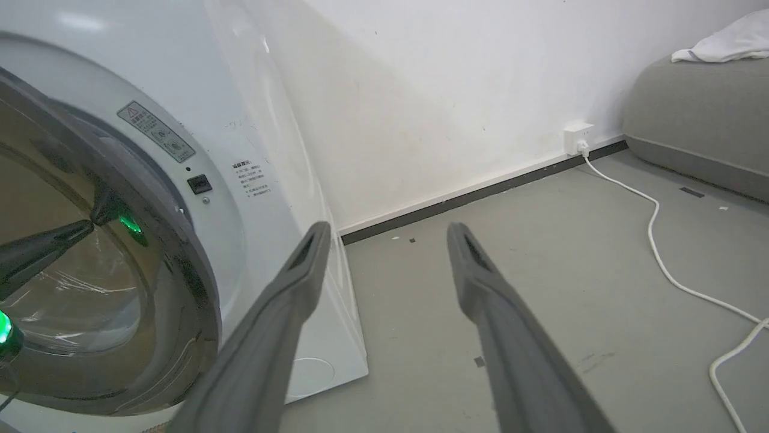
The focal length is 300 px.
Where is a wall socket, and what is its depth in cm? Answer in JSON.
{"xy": [578, 138], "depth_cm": 102.0}
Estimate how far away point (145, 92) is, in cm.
30.2
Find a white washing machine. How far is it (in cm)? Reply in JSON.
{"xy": [258, 151], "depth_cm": 35.2}
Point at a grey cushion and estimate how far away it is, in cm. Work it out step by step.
Position in the image: (690, 133)
Endpoints: (695, 62), (695, 178)
Apparent size = 178 - 62 = 116 px
Actual size ≈ 32.3 cm
Depth = focal length · actual size / apparent size = 300 · 32.3 / 116 = 83.5 cm
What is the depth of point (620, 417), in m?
0.444
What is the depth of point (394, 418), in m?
0.535
